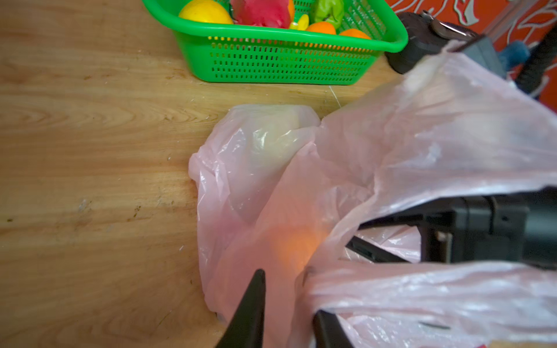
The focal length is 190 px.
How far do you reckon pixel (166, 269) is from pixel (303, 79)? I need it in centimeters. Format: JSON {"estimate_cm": 30.7}
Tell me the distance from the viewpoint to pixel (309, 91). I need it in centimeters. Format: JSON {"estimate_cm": 34.6}
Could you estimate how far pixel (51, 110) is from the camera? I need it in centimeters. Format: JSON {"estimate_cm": 22.9}
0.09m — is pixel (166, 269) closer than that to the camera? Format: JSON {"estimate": false}
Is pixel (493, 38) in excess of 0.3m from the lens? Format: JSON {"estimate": true}
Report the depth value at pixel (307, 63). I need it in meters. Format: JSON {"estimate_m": 0.296}
